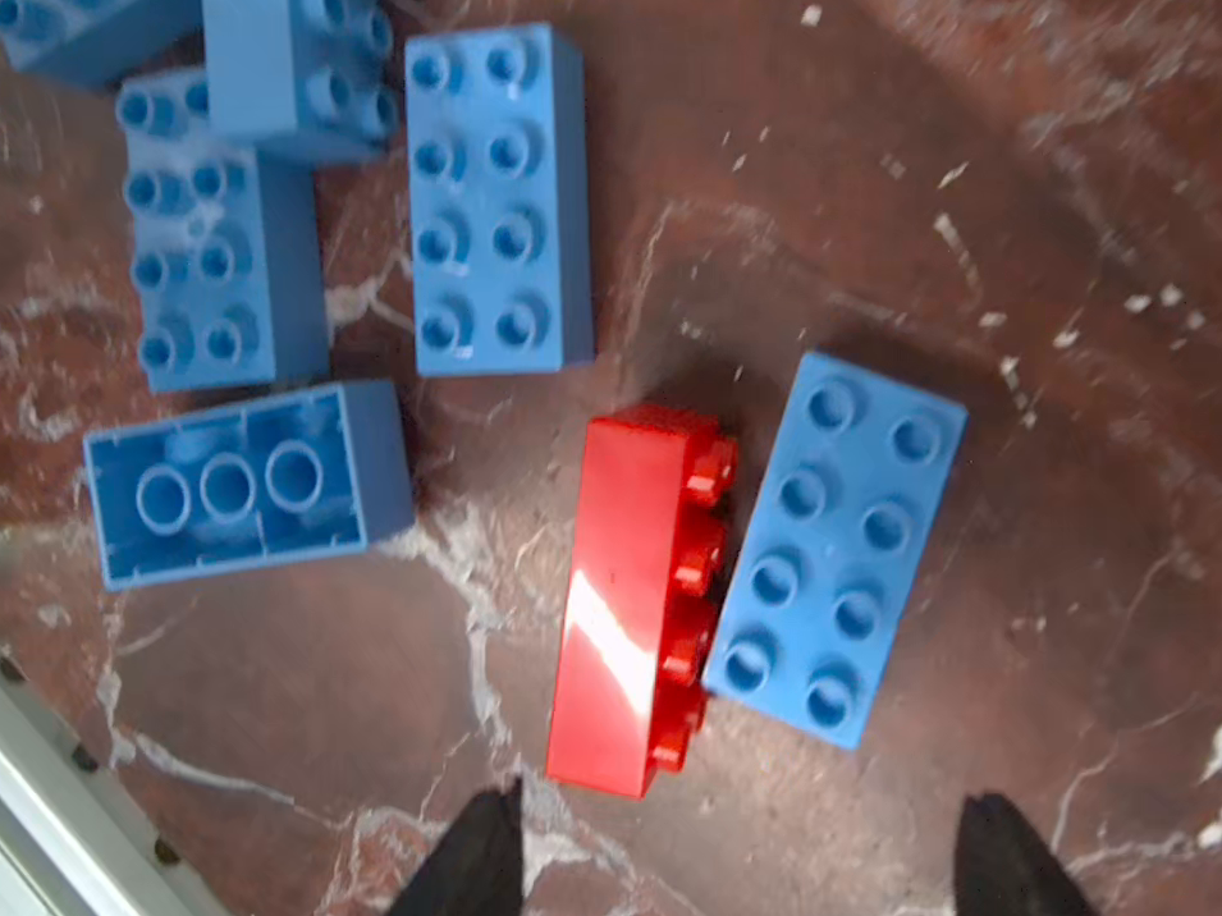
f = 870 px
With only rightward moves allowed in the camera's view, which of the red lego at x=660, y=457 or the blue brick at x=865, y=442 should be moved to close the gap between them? The red lego.
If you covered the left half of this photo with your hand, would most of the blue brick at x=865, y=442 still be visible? Yes.
